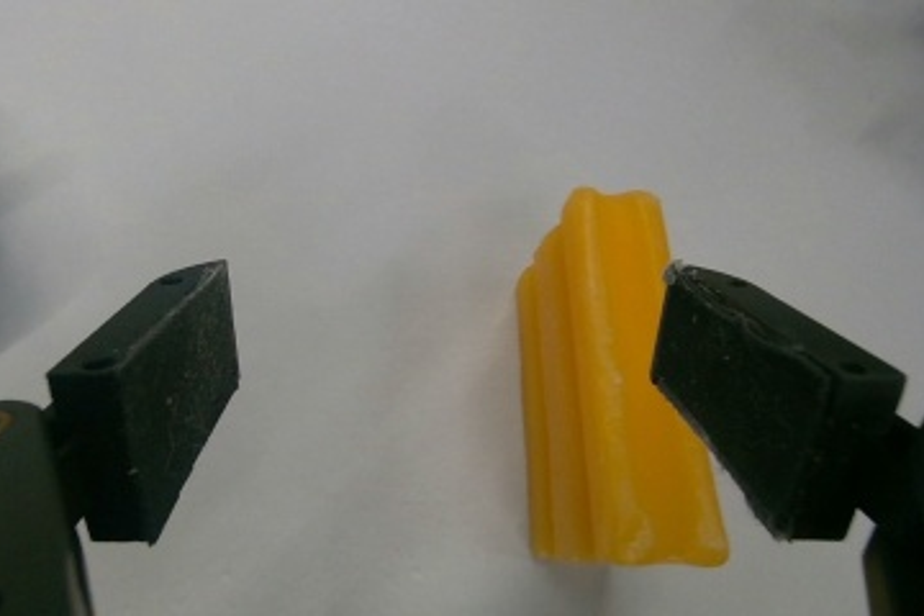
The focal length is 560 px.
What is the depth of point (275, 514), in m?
0.191
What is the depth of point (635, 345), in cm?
15.1
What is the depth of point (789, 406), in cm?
7.3
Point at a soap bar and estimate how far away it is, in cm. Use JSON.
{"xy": [624, 506], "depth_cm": 13.6}
